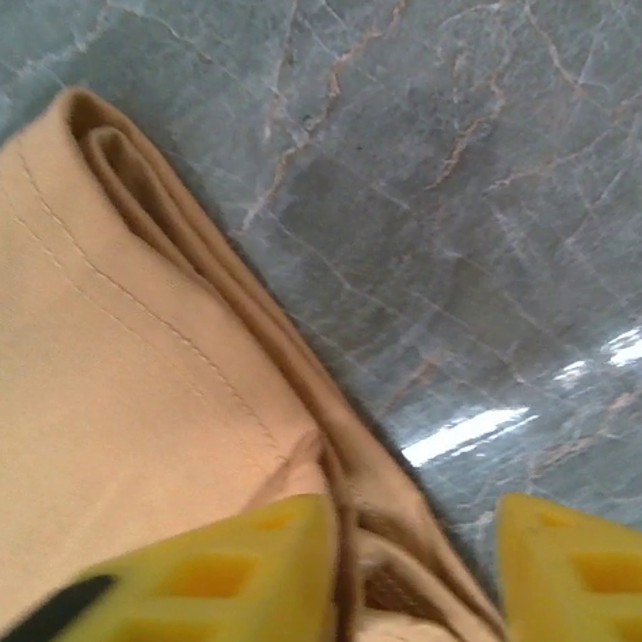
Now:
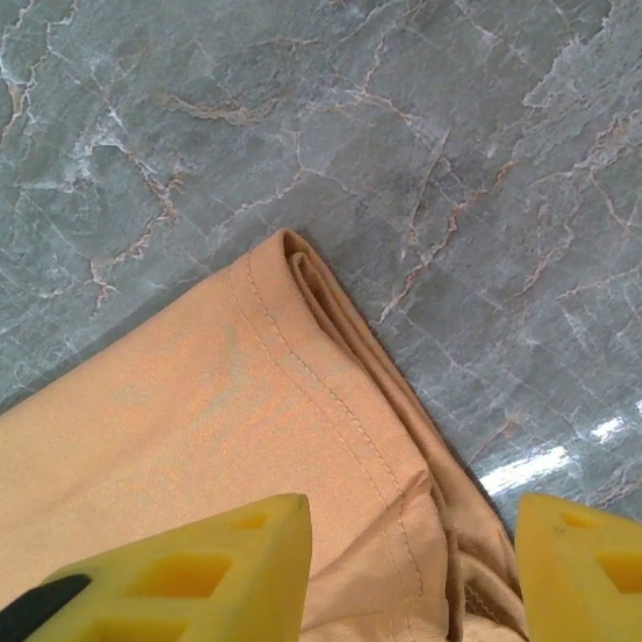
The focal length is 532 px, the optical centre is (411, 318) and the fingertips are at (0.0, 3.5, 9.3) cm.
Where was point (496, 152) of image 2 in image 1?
out of view
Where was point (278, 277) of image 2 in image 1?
[65, 165]
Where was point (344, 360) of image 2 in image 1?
[185, 285]
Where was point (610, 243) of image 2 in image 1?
[555, 110]
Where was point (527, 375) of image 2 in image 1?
[447, 300]
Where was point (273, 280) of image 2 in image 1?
[57, 169]
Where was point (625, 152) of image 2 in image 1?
out of view
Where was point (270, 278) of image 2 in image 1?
[53, 166]
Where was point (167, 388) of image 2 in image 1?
out of view
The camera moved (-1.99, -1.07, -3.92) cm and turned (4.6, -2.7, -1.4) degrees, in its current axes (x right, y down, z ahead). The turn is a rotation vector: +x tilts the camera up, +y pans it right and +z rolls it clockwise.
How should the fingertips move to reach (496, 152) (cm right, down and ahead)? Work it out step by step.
Same point in image 1: out of view, so can't triangulate
Estimated depth ≈ 13.8 cm
Right of the camera = (x - centre x) × depth / focal length = (496 - 411) × 13.8 / 532 = 2.2 cm
Down from the camera = (y - centre y) × depth / focal length = (152 - 318) × 13.8 / 532 = -4.3 cm
Offset = (right, down, depth) - fingertips = (2.2, -4.3, 13.8) - (0.0, 3.5, 9.3) = (2.2, -7.8, 4.5) cm
Would the fingertips close on that exact spot? no
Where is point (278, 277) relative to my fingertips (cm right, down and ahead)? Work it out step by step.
Same point in image 1: (65, 165)
Lens distortion: small
Corrected for the turn = (65, 165) rotated by (-4.6, 2.7, 1.4) degrees = (109, 206)
Parallax in x = 109 - 278 = -169 px
Pixels from centre = 109 - 411 = -302 px
Depth = (focal length × move right - pixels from centre × move ahead) / parallax = (532 × (-1.99) - (-302) × (-3.92)) / (-169) = (-1058.68 - 1183.84) / (-169) = -2242.52 / (-169) = 13.3 cm
Right of the camera = (x - centre x) × depth / focal length = (278 - 411) × 13.3 / 532 = -3.3 cm
Down from the camera = (y - centre y) × depth / focal length = (277 - 318) × 13.3 / 532 = -1.0 cm
Offset = (right, down, depth) - fingertips = (-3.3, -1.0, 13.3) - (0.0, 3.5, 9.3) = (-3.3, -4.5, 4.0) cm
Would the fingertips close on that exact spot? no
